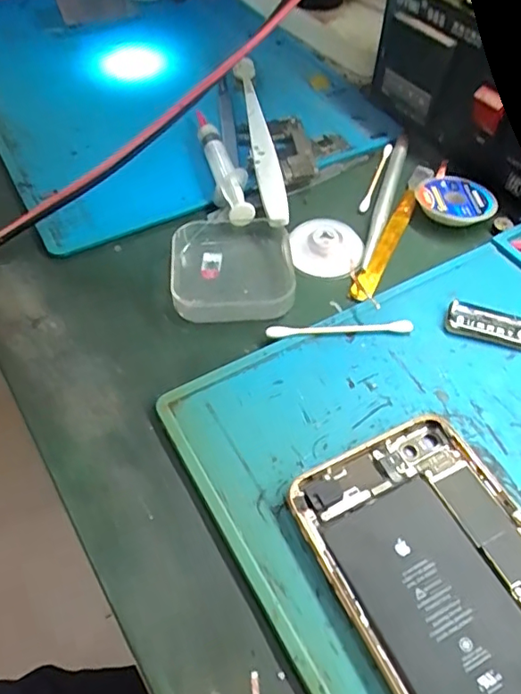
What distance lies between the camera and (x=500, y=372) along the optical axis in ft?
0.84

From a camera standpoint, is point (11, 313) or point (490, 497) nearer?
point (490, 497)

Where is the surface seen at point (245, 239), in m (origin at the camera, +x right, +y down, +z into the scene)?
(-0.008, -0.060, 0.306)

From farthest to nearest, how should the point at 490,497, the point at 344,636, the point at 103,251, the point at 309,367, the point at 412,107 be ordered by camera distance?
the point at 412,107 → the point at 103,251 → the point at 309,367 → the point at 490,497 → the point at 344,636

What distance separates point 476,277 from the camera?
0.958 ft

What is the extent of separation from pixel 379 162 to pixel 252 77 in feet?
0.38

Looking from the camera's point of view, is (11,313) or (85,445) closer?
(85,445)

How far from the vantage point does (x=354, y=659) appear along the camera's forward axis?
0.603 ft

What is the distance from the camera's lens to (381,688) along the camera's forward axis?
17.8 centimetres

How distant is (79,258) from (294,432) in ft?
0.51

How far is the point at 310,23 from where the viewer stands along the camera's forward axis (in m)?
0.42

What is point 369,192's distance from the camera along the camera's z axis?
1.094ft

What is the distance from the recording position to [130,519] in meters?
0.21

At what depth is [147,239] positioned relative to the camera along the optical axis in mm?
309

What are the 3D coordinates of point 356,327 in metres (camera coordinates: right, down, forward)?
(0.047, -0.009, 0.269)

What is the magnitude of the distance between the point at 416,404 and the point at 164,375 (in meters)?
0.11

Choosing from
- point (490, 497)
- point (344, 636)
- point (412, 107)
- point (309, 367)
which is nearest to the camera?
point (344, 636)

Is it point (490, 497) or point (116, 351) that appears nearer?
point (490, 497)

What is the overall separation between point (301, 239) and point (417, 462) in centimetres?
13.8

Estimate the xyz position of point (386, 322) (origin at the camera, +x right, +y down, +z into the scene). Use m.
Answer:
(0.062, -0.012, 0.269)

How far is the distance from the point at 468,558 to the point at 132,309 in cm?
18.7

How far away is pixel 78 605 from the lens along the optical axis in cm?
88.4
